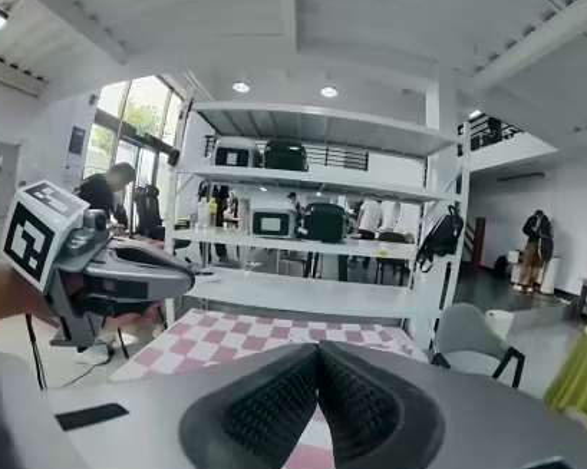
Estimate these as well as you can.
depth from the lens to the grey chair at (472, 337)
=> 3.0 ft
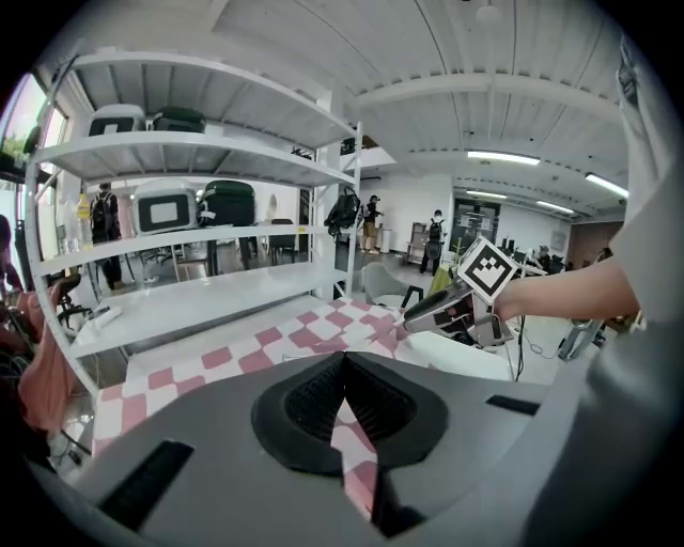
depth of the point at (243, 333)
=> 3.8 ft
